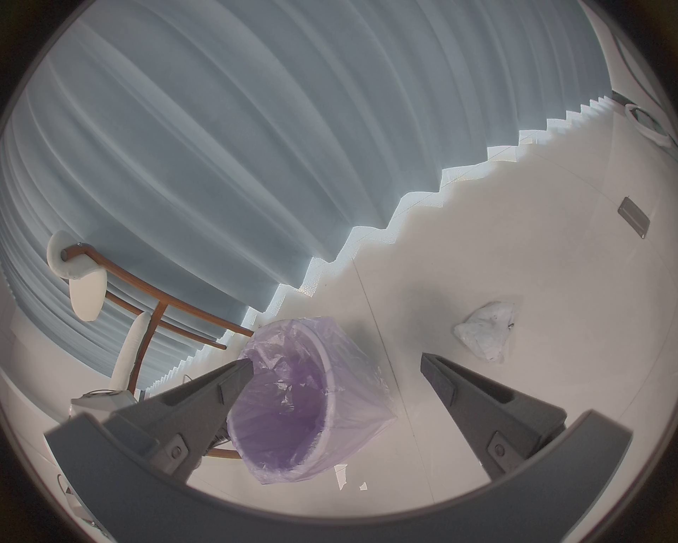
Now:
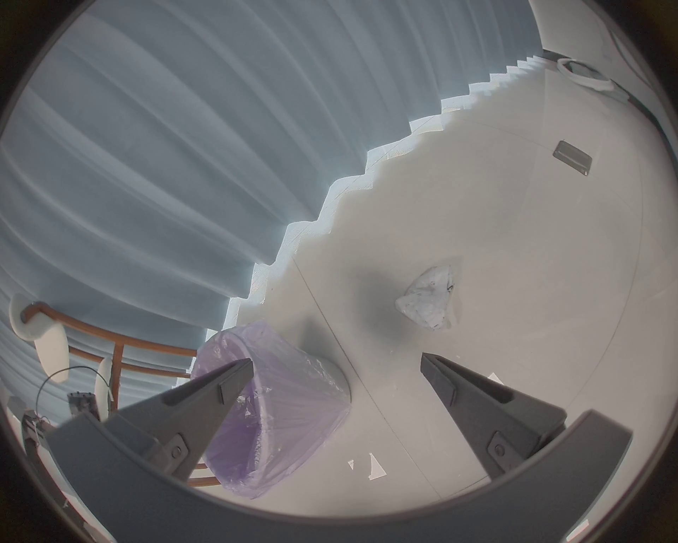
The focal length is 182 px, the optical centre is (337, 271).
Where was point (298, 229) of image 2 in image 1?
[363, 233]
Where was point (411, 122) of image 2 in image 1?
[489, 148]
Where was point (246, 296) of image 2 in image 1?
[298, 286]
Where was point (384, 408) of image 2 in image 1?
[416, 426]
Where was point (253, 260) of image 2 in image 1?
[313, 253]
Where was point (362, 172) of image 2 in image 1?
[437, 190]
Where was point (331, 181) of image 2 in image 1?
[403, 192]
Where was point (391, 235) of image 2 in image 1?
[458, 260]
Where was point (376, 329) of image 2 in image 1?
[428, 349]
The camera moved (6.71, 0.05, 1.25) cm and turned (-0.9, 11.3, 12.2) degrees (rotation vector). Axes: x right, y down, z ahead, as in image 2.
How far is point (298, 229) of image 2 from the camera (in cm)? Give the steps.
Same point in image 1: (363, 233)
Lens distortion: small
Without the rotation = (363, 233) rotated by (0.9, -11.3, -12.2) degrees = (318, 229)
Shift in x = 318 − 298 = 20 px
Pixels from centre = 318 − 337 = -19 px
Depth = (focal length × move right − pixels from centre × move ahead) / shift = (182 × 6.71 − (-19) × 1.25) / 20 = (1221.22 − (-23.75)) / 20 = 1244.97 / 20 = 62.2 cm
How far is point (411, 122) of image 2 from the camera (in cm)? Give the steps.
Same point in image 1: (489, 148)
Lens distortion: too large to triangulate
Depth ≈ 49.0 cm
